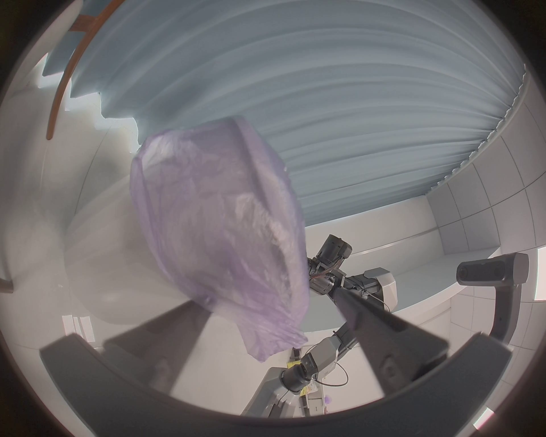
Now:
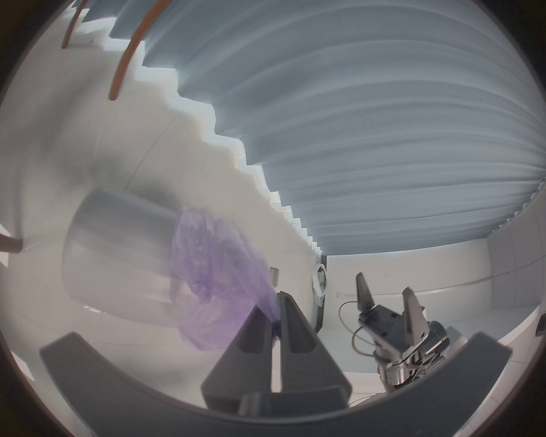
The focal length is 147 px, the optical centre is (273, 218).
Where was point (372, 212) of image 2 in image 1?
[302, 187]
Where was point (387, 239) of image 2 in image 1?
[326, 208]
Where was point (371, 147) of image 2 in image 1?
[282, 131]
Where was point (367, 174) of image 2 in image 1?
[284, 155]
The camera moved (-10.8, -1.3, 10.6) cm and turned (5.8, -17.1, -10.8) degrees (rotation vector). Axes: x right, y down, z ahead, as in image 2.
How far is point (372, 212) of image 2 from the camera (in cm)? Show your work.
Same point in image 1: (302, 187)
Lens distortion: too large to triangulate
Depth by eye: about 88.0 cm
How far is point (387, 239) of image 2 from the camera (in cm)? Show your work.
Same point in image 1: (326, 208)
Lens distortion: too large to triangulate
Depth by eye: about 127.0 cm
